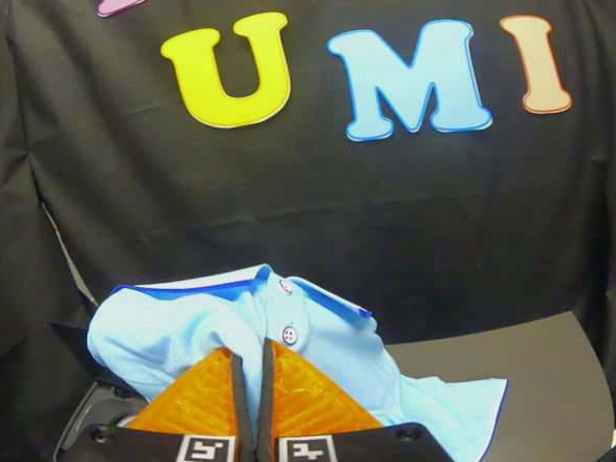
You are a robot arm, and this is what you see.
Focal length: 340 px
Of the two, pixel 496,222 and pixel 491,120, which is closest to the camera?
Between pixel 496,222 and pixel 491,120, the lens is nearest to pixel 491,120.
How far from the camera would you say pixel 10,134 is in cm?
The distance between the lens and pixel 10,134 is 64.9 centimetres.
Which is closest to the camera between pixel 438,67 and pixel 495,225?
For pixel 438,67 versus pixel 495,225, closer to the camera is pixel 438,67.
